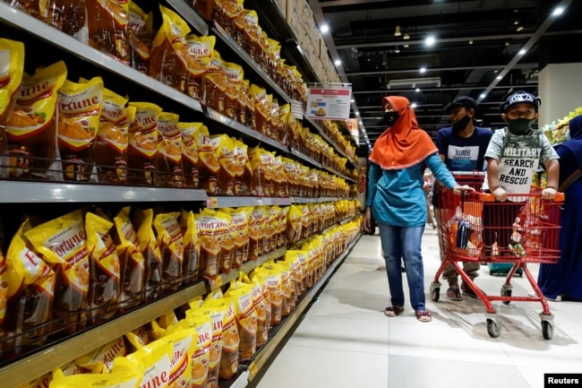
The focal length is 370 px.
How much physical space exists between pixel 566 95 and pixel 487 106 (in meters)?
7.00

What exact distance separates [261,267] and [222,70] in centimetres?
114

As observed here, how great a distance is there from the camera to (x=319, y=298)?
11.3 feet

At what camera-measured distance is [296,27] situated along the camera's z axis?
3.24m

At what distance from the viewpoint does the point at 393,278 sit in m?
2.89

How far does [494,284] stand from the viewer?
4.07m

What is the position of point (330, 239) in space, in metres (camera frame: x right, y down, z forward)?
(0.42, 0.49, 3.99)

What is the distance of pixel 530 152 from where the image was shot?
8.95 feet

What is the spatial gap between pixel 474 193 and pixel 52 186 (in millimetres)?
2407

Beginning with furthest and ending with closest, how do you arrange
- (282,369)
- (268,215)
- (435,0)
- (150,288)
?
(435,0) > (268,215) > (282,369) > (150,288)

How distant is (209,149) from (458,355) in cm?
184

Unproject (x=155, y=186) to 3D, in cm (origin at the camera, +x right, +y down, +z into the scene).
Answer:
(-46, -2, 126)

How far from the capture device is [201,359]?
4.12ft

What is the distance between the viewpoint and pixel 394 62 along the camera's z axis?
31.3ft

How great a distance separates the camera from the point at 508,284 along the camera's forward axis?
321 centimetres

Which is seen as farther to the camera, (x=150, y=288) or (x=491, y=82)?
(x=491, y=82)

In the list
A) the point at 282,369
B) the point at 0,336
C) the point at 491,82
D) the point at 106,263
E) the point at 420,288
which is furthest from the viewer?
the point at 491,82

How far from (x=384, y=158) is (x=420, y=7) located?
19.7ft

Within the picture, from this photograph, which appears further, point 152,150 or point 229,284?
point 229,284

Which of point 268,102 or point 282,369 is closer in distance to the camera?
point 282,369

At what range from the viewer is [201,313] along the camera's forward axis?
56.1 inches

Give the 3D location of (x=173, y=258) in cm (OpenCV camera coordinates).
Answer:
(-43, 24, 137)

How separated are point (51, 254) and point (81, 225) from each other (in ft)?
0.51
